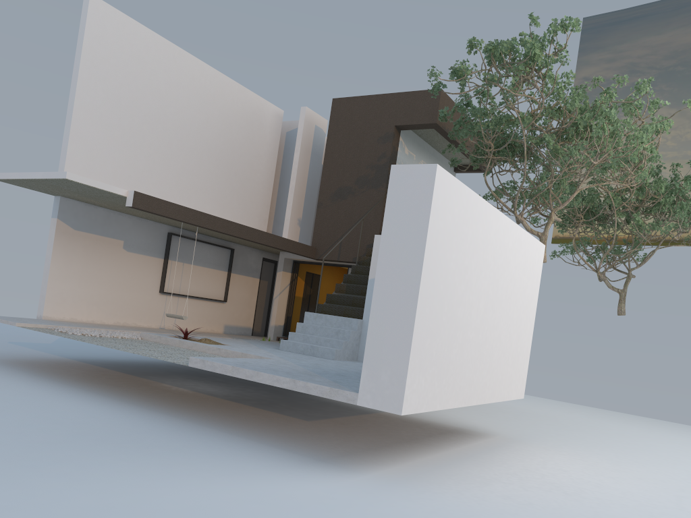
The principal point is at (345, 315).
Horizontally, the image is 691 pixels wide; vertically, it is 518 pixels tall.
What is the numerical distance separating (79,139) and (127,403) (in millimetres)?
5616

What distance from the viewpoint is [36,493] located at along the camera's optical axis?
3.99 metres

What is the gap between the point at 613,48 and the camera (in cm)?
2230

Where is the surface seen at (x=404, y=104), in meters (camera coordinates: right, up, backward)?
(1.27, 4.55, -12.84)

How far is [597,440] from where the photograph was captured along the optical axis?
10234 mm

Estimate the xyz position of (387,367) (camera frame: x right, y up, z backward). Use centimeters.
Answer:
(39, -50, -563)

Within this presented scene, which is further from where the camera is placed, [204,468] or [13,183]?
[13,183]

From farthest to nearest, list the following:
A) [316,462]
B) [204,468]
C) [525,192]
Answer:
[525,192], [316,462], [204,468]

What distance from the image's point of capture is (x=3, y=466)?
4.44 m

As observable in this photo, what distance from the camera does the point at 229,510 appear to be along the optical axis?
13.7ft

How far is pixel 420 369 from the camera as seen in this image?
18.9 ft

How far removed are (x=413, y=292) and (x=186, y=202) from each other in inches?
341

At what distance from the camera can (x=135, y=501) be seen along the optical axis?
13.5ft

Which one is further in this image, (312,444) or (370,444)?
(370,444)

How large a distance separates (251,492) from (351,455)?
194cm

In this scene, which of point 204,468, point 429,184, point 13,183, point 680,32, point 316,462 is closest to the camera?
point 204,468

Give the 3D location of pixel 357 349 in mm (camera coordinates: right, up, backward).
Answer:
(219, -603, -10433)

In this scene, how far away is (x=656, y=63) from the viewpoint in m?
21.2

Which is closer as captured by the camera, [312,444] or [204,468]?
[204,468]

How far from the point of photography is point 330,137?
543 inches

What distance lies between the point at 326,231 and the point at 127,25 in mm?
5618

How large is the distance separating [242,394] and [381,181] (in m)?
5.90

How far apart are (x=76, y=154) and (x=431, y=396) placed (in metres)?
8.15
